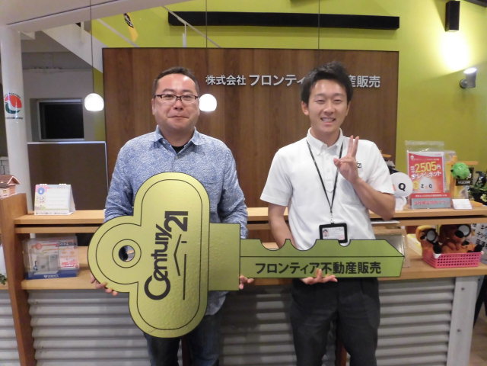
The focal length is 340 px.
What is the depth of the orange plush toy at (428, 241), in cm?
187.0
